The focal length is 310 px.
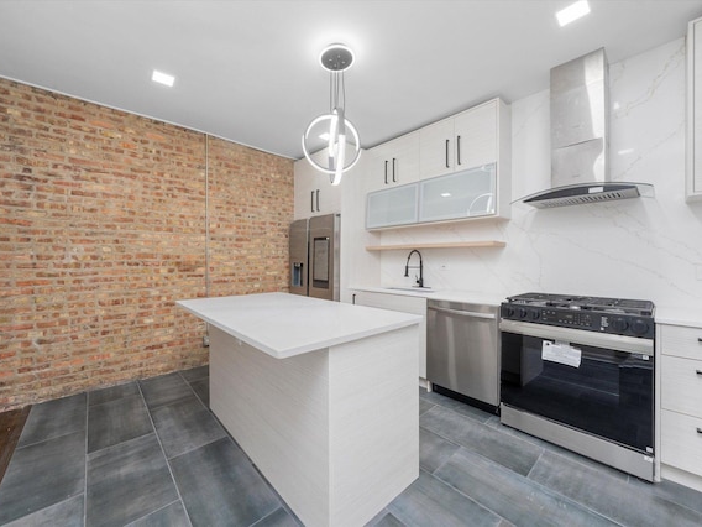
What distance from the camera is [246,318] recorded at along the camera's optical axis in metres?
1.69

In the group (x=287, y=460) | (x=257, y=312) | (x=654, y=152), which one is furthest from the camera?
(x=654, y=152)

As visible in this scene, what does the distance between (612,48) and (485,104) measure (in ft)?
2.81

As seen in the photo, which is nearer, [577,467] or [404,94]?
[577,467]

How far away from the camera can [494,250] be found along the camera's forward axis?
301 cm

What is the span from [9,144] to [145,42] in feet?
5.01

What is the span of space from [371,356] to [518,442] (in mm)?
1441

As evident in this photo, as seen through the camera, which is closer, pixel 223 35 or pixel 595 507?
pixel 595 507

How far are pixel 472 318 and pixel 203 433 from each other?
7.22ft

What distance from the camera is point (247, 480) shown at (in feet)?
5.63

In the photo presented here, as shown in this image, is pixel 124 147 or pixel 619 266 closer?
pixel 619 266

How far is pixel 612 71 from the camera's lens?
2.37 m

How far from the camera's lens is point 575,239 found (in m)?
2.53

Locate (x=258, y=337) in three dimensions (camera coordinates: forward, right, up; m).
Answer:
(1.27, -0.39, -0.31)

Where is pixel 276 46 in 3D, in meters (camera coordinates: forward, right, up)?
(2.06, -0.51, 1.46)

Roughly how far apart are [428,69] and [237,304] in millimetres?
2254

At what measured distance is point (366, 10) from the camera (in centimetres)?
178

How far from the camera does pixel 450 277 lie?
3.36m

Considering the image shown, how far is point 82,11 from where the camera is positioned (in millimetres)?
1741

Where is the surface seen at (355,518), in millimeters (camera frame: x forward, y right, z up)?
(1414, 15, -1170)

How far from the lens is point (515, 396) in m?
2.26

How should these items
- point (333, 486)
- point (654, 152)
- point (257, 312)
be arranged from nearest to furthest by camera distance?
point (333, 486) < point (257, 312) < point (654, 152)

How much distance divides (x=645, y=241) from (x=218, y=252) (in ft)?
12.8
